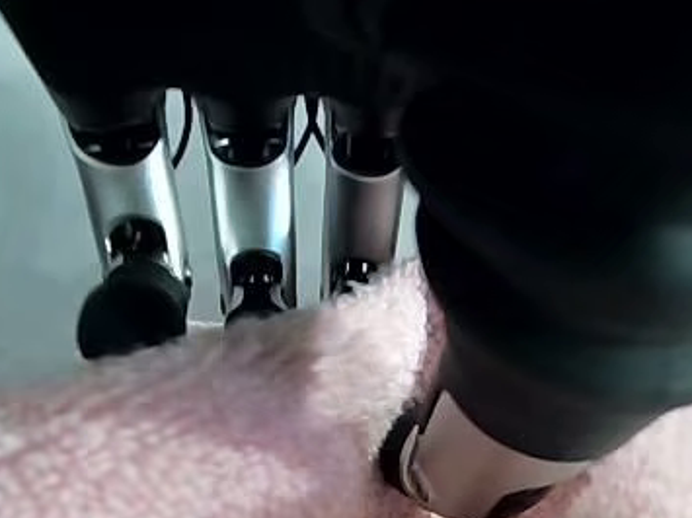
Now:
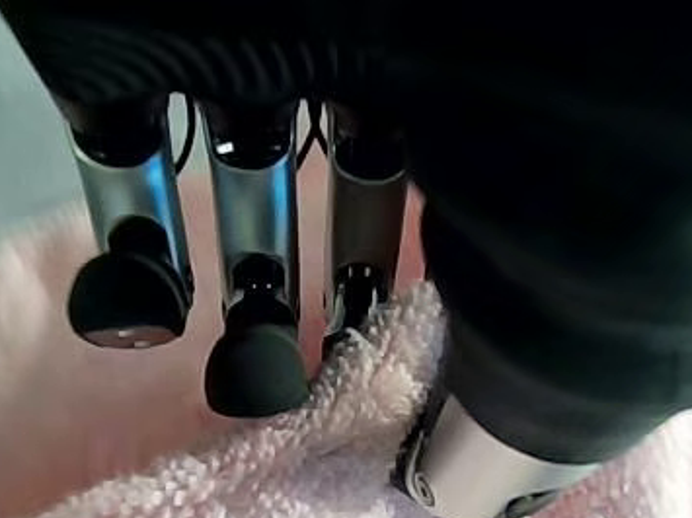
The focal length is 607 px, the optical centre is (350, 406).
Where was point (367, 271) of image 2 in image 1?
moved
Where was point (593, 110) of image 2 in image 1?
on the gripper
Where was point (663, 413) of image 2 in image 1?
on the gripper
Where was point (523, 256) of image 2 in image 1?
on the gripper
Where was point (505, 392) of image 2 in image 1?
on the gripper
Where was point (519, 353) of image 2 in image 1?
on the gripper
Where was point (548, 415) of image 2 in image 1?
on the gripper
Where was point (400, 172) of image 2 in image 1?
on the gripper
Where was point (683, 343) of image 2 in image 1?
on the gripper
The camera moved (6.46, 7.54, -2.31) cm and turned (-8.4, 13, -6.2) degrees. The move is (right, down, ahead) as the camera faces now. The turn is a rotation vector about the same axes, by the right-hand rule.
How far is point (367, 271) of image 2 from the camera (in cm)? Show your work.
In image 1: it moved, so can't triangulate
Estimated depth ≈ 13.8 cm
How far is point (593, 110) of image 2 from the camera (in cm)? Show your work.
In image 1: it moves with the camera, so can't triangulate
Estimated depth ≈ 4.8 cm
